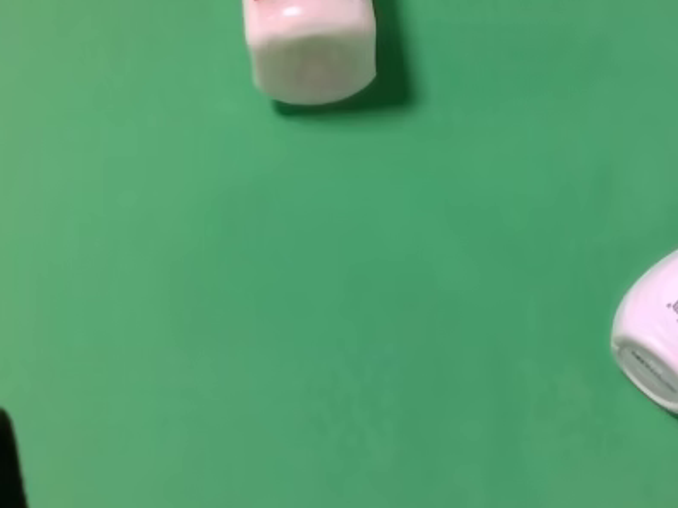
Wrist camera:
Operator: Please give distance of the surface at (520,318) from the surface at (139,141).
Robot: About 16.4 centimetres.
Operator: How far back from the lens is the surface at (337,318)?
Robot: Looks like 37.6 centimetres.
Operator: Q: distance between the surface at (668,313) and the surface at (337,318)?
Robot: roughly 11.6 centimetres
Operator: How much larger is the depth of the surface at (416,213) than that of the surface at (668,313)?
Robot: My estimate is 6.1 centimetres.
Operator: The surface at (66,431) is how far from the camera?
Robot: Maybe 36.2 centimetres.
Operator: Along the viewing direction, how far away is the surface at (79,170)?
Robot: 41.1 centimetres from the camera.
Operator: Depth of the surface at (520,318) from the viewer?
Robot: The depth is 37.1 centimetres.
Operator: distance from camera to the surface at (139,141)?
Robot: I'd estimate 41.5 centimetres.
